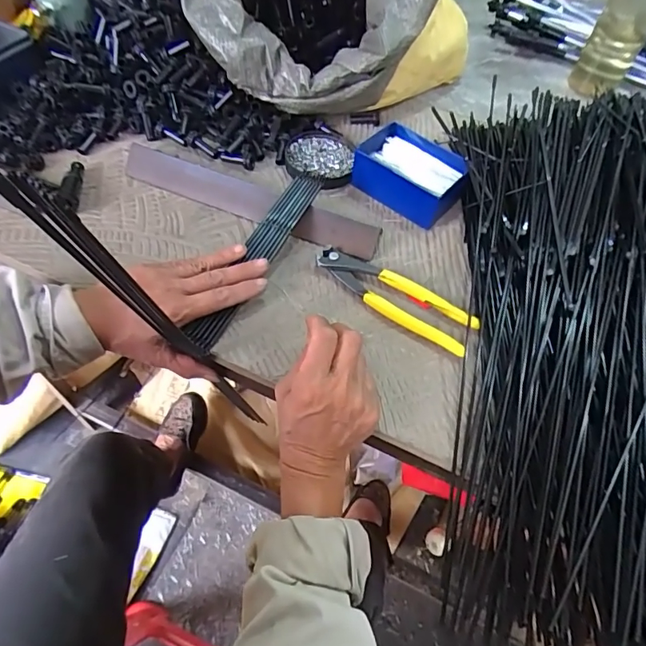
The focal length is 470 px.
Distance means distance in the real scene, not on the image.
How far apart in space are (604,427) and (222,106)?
51.3 centimetres

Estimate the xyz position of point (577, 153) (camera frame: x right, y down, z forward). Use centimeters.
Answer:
(26.2, -17.4, 48.4)

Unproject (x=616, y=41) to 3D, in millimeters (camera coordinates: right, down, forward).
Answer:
(417, -401, 668)

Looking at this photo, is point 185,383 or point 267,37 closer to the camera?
point 267,37

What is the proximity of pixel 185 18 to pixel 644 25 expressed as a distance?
23.93 inches

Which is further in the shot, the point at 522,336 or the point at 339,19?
the point at 339,19

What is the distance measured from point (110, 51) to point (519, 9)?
617 mm

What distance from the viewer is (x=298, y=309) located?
433 mm

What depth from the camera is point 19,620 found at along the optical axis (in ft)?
1.475

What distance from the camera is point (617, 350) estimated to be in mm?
365

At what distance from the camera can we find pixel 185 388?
1093mm

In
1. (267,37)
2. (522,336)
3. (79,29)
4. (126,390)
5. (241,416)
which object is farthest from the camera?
(126,390)

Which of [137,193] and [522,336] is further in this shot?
[137,193]

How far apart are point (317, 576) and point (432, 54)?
0.588 metres

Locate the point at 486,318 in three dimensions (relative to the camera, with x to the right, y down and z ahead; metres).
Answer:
(0.147, -0.004, 0.422)

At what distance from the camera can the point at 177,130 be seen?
0.552 m

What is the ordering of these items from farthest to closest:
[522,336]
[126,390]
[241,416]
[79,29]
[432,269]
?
[126,390] > [241,416] > [79,29] > [432,269] > [522,336]

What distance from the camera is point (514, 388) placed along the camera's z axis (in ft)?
1.236

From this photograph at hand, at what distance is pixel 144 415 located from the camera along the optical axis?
1.090 meters

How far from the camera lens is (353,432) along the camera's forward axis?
35.6 centimetres

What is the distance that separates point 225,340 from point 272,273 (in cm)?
8.2

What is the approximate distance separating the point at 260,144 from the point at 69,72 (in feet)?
0.827

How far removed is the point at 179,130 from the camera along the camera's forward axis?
0.551 meters
